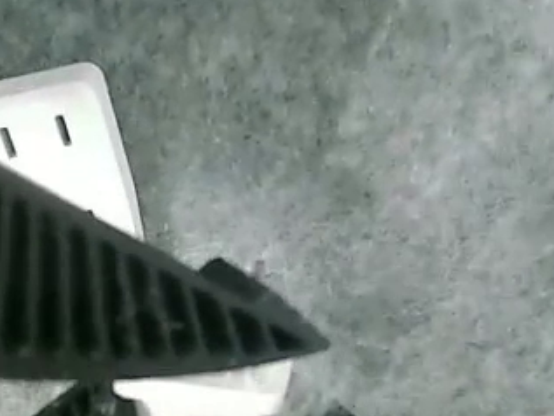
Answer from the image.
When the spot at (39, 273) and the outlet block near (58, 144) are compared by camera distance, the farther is the outlet block near (58, 144).
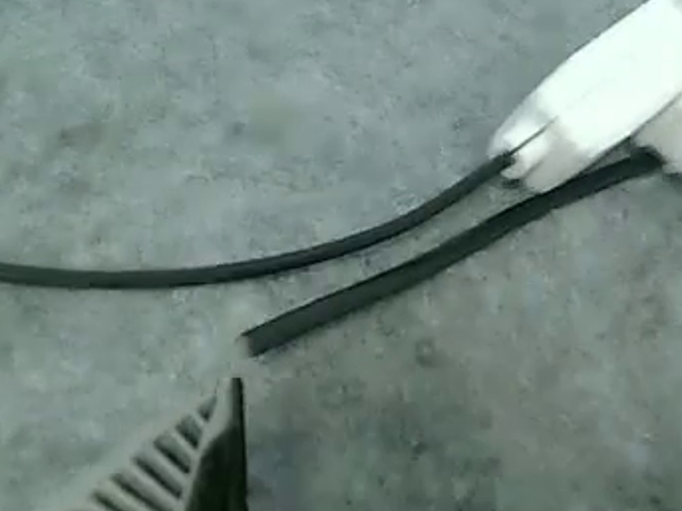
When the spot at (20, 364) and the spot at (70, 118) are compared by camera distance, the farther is the spot at (70, 118).
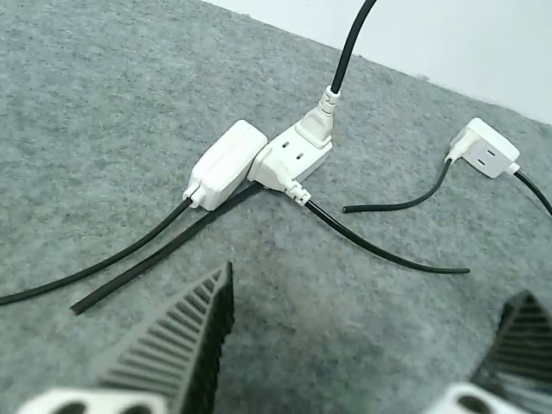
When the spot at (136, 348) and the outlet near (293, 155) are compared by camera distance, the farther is the outlet near (293, 155).
